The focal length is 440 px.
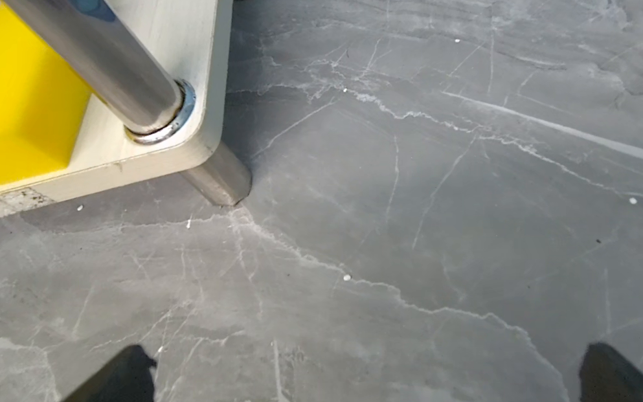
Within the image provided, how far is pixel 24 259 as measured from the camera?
266 millimetres

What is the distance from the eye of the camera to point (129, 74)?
0.518 ft

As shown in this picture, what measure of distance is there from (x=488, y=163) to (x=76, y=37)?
0.170 meters

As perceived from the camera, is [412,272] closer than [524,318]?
No

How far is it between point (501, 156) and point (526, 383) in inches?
3.48

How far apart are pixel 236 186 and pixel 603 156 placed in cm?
17.4

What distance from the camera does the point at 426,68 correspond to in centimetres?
23.3

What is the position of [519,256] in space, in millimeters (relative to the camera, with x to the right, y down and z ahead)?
(83, 21, 180)

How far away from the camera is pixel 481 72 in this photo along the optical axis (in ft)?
0.725

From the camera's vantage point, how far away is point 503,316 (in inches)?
6.86

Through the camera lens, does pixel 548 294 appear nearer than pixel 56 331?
Yes

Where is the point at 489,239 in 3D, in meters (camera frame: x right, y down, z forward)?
(0.073, 0.015, 0.187)

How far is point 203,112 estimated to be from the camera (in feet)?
0.585

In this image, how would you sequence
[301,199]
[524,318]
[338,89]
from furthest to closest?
[338,89] → [301,199] → [524,318]

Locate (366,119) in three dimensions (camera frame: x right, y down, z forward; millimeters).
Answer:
(25, -42, 233)

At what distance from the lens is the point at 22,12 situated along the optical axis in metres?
0.127

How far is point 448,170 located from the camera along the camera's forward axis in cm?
20.5

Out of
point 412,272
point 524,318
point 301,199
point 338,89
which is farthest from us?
point 338,89

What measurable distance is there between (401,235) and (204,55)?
11.6cm

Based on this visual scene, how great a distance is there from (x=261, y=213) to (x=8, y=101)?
0.365ft

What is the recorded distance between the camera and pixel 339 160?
227mm

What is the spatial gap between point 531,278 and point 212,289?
142 mm

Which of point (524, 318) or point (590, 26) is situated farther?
point (590, 26)
